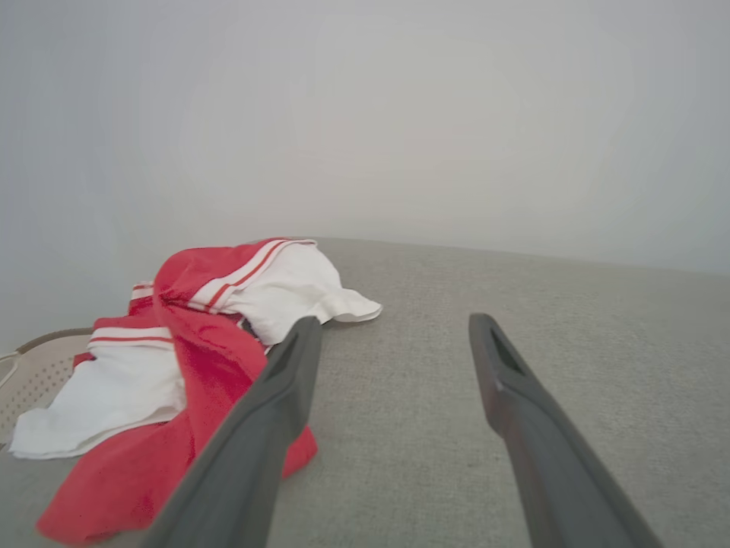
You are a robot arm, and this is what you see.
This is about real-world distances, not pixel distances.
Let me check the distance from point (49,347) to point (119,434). My estimate is 25.8 inches.
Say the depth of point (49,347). It's roughly 28.6 inches from the lens.
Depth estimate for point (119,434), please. Approximately 9.2 inches.
